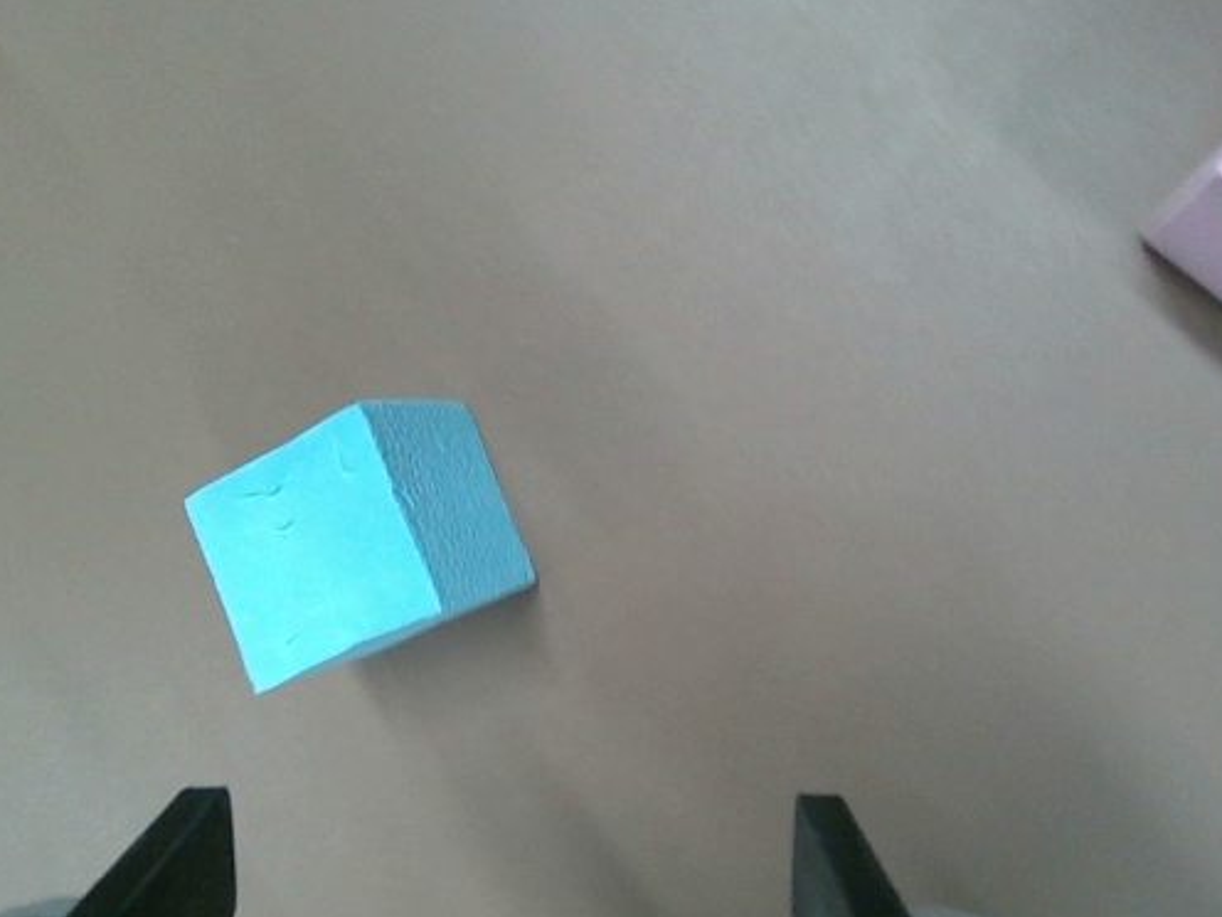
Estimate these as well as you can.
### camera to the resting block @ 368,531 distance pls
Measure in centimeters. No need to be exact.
The depth is 24 centimeters.

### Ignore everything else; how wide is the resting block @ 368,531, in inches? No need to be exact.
Somewhere near 2 inches.

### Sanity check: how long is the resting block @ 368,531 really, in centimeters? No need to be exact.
That's around 8 centimeters.

